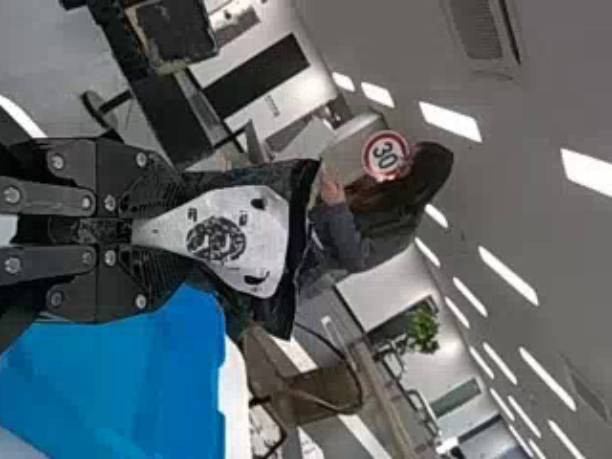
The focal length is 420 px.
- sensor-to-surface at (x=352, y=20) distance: 5.59 m
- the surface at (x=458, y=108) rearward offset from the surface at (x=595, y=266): 0.71 m
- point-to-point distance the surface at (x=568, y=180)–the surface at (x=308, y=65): 6.66 m
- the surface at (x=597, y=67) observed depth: 2.17 m
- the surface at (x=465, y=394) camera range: 8.68 m
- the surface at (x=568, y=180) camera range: 3.03 m
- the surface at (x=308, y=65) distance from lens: 8.63 m
